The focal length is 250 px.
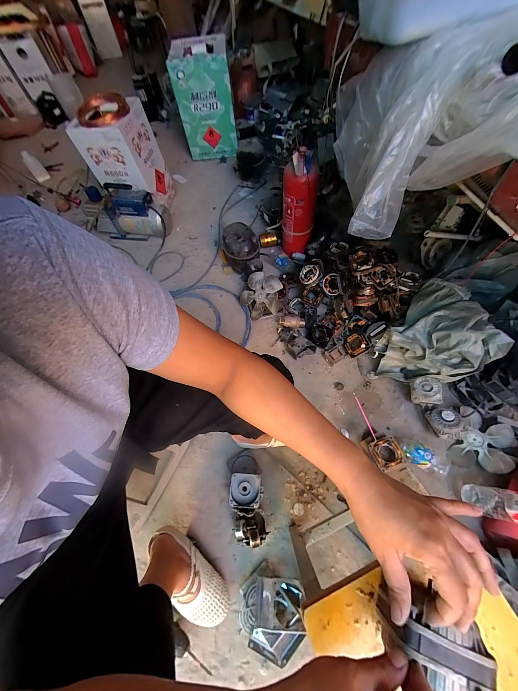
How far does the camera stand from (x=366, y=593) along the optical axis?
307mm

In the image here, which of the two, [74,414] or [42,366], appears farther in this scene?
[74,414]

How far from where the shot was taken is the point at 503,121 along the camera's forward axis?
1.244 feet

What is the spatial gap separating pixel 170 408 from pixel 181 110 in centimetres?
165.1

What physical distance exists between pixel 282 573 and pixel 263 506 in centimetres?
15.6

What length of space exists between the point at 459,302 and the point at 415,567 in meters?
0.708

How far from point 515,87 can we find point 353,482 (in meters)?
0.606

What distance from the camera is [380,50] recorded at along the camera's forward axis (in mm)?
515

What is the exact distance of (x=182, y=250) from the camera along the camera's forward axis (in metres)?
1.233

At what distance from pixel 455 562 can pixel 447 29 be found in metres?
0.776

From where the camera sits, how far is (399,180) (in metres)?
0.531

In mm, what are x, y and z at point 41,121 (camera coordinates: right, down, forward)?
(-1526, -1567, 1743)

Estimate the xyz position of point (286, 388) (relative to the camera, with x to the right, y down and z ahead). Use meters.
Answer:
(0.035, 0.055, 0.321)

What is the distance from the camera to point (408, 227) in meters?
1.101

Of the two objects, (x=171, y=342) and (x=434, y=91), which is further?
(x=434, y=91)

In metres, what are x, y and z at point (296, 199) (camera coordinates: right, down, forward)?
(0.138, -0.534, 0.908)

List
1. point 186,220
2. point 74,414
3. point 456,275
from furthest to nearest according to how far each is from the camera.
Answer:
point 186,220, point 456,275, point 74,414

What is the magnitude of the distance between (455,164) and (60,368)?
26.78 inches

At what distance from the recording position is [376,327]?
890 millimetres

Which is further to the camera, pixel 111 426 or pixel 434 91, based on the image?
pixel 434 91

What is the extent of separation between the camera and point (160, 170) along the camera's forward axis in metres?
1.218

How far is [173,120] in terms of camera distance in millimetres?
1708

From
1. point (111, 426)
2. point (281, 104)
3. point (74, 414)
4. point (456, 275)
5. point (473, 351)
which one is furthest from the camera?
point (281, 104)
